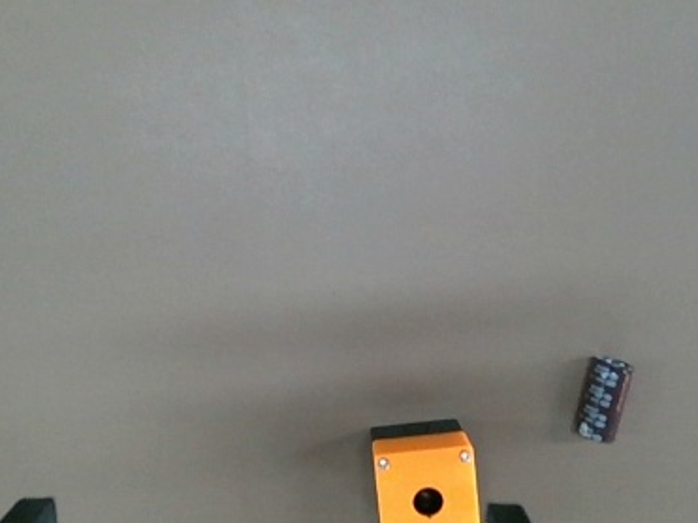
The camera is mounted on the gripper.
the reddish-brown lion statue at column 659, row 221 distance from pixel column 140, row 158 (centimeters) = can't see any reddish-brown lion statue
depth at pixel column 533, row 380 (centimeters) = 58
the worktop at column 283, row 85 z distance from camera (centimeters) = 56
